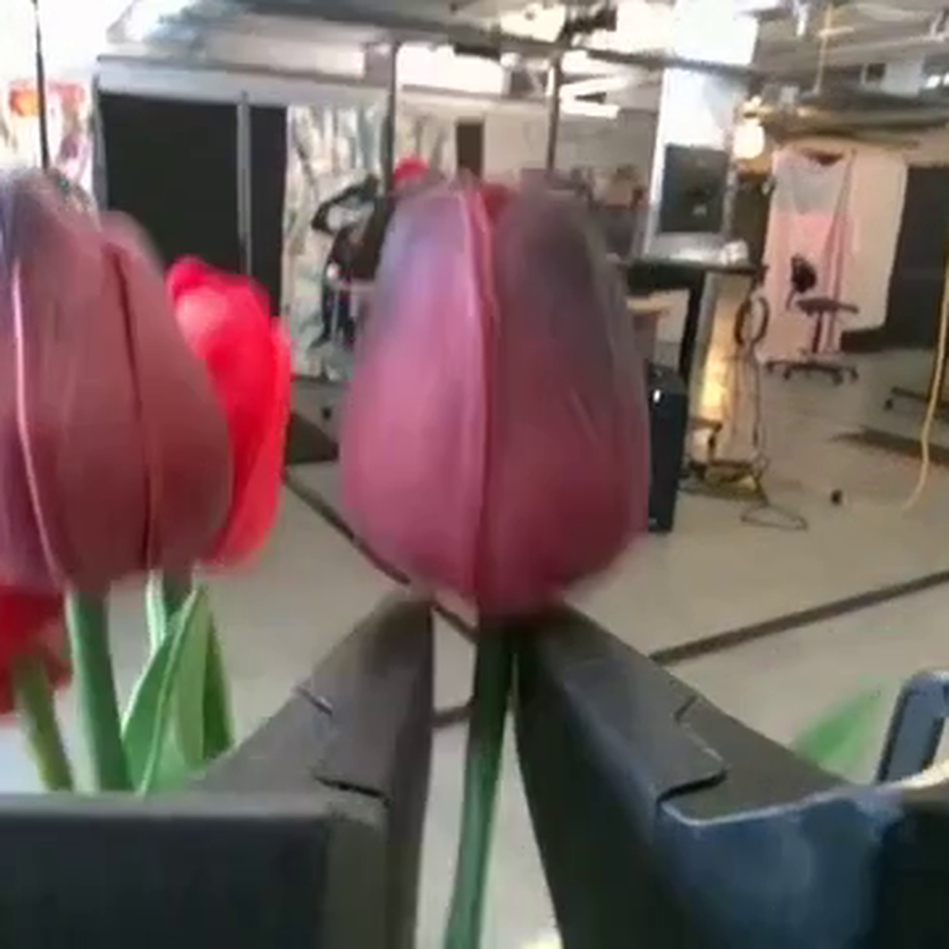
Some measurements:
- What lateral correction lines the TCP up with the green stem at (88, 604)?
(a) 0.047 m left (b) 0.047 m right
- a
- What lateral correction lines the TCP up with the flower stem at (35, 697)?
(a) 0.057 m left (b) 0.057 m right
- a
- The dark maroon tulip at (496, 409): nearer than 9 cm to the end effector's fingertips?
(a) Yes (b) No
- a
